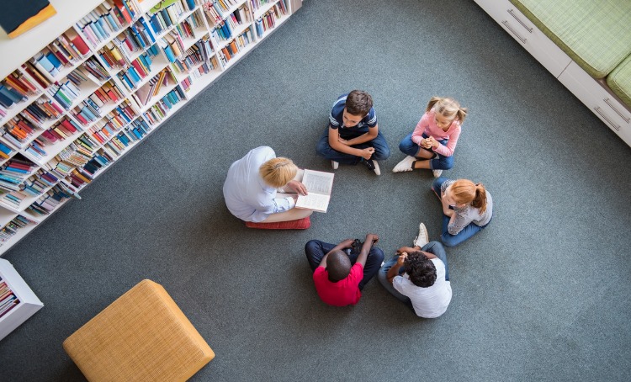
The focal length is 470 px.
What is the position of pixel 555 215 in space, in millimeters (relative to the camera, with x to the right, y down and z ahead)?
(1888, 195, 3709)

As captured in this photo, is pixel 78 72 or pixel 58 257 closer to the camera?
pixel 78 72

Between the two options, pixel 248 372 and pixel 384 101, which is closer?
pixel 248 372

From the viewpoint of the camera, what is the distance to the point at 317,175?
11.7 feet

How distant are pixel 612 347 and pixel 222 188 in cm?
314

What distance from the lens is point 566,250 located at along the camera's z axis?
11.9ft

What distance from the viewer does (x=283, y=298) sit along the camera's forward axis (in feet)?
11.6

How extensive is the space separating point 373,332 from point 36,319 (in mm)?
2471

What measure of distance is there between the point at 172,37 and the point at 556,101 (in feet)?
10.3

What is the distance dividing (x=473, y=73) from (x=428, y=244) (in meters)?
1.61

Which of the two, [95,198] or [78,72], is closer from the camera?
[78,72]

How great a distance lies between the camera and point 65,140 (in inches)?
125

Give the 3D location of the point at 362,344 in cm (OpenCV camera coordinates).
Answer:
(34, 112, 343)

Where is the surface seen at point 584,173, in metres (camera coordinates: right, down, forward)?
(2.17, -0.14, 3.81)

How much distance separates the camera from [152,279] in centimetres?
355

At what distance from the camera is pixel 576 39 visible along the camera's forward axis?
142 inches

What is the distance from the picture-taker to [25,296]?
3.35 meters

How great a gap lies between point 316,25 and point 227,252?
2.14 meters

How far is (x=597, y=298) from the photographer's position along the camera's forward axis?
353 cm

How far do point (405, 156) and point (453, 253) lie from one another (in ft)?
2.84

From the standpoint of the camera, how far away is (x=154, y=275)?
3568mm
